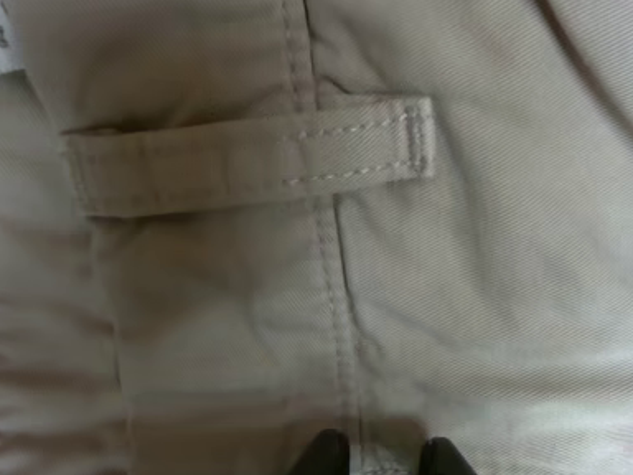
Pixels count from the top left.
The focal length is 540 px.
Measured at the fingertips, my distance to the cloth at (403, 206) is 2 in.
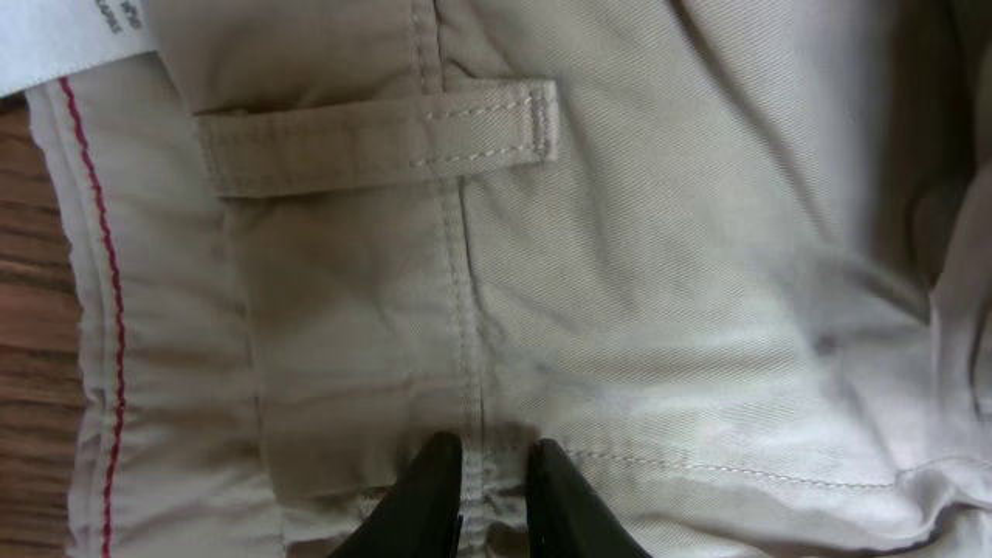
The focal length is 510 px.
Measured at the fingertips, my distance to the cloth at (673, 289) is 2 in.
